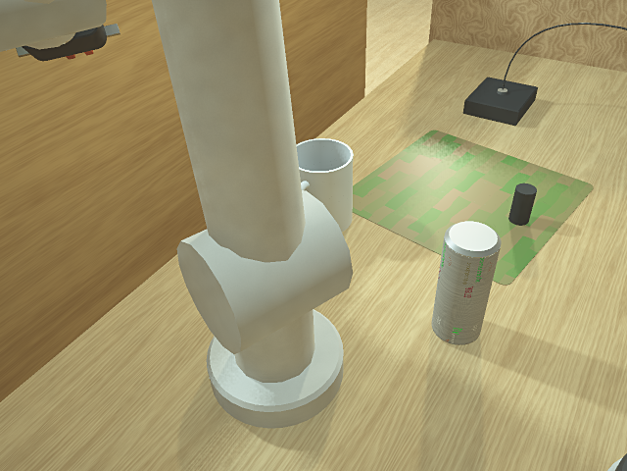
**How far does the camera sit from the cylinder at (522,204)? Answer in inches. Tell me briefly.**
28.9 inches from the camera.

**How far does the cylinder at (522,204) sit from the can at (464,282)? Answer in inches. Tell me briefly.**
Roughly 9.7 inches.

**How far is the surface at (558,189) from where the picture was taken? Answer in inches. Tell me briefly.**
32.1 inches.

